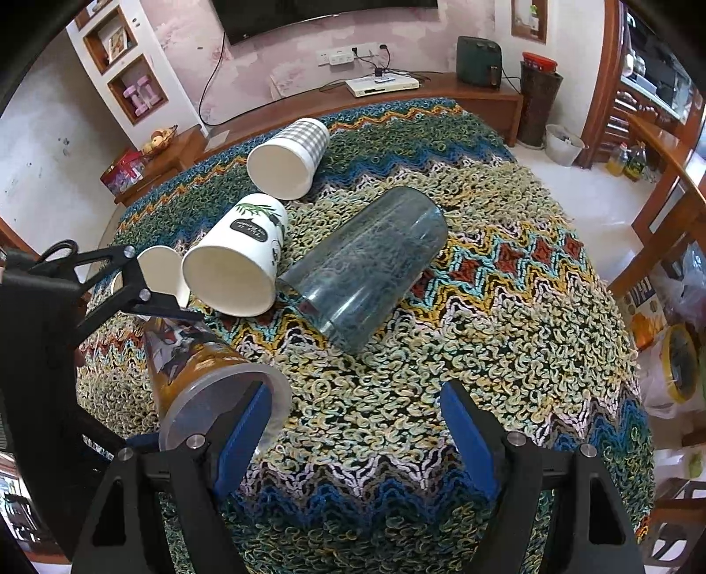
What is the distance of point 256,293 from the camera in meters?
0.188

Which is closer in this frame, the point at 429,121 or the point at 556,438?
the point at 556,438

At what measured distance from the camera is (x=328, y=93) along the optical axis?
3.506ft

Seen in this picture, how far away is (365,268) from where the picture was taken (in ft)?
0.476

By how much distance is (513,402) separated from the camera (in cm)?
15.2

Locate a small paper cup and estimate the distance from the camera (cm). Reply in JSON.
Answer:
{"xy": [161, 269], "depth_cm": 20.4}

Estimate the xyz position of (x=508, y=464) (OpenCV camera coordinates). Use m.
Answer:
(0.046, 0.047, 0.064)

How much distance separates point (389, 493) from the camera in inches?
5.70

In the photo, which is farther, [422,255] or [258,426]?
[422,255]

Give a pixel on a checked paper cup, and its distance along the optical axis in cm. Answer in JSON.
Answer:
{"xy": [287, 159], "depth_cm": 22.2}

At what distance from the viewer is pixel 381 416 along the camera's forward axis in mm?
167

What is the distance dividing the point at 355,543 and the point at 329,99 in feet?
4.905

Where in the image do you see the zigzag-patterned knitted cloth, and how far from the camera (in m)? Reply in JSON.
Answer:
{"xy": [507, 309], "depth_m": 0.178}

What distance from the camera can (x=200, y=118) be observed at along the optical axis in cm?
109.3

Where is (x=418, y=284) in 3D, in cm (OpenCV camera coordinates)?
(4.6, -2.0, 20.0)

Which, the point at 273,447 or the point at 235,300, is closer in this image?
the point at 273,447

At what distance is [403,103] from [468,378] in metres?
0.411

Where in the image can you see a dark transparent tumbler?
[366, 269]

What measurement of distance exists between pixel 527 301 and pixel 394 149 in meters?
0.227

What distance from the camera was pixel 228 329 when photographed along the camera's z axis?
0.213 metres

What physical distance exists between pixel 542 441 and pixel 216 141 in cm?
159.8
